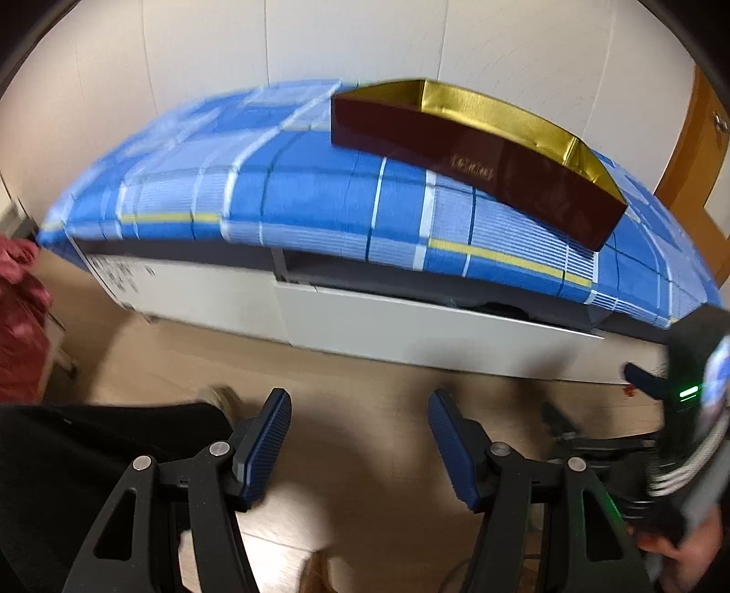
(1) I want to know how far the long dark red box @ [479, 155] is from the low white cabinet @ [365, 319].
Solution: approx. 10.9 in
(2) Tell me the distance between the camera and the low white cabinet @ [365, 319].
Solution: approx. 16.0 in
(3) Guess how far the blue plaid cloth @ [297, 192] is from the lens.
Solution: approx. 8.5 in
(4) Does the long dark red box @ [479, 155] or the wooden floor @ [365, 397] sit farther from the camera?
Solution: the wooden floor
